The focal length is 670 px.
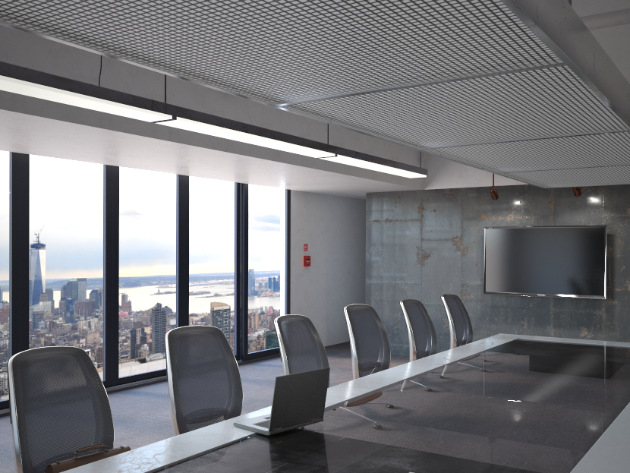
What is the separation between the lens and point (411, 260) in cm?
1030

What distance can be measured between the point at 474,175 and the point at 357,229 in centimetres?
301

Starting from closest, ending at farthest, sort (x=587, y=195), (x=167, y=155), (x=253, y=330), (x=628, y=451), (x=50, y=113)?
(x=628, y=451), (x=50, y=113), (x=167, y=155), (x=587, y=195), (x=253, y=330)

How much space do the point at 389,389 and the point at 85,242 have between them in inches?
176

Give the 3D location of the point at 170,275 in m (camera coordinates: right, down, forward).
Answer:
(-1.82, 0.49, 8.45)

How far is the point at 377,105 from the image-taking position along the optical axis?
3286mm

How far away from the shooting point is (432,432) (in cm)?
317

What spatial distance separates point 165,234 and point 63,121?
11.7 ft

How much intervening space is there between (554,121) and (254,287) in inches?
260

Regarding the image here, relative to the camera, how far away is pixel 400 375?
15.2ft

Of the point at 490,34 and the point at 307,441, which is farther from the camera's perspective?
the point at 307,441

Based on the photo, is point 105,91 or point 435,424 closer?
point 435,424

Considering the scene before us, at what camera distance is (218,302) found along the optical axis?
30.2ft

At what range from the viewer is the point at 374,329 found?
5531mm

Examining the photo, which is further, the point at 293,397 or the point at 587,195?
the point at 587,195

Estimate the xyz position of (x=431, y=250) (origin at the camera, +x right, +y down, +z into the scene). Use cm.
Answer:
(175, 21, 1012)

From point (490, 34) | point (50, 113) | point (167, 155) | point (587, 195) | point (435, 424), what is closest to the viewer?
point (490, 34)

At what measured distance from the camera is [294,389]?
3147mm

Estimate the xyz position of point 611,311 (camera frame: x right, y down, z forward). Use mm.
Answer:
(3845, 976, 8736)

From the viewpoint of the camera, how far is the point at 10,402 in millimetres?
2772

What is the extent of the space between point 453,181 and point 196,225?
3.81 m

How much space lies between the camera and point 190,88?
6002 millimetres

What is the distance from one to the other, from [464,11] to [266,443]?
77.6 inches
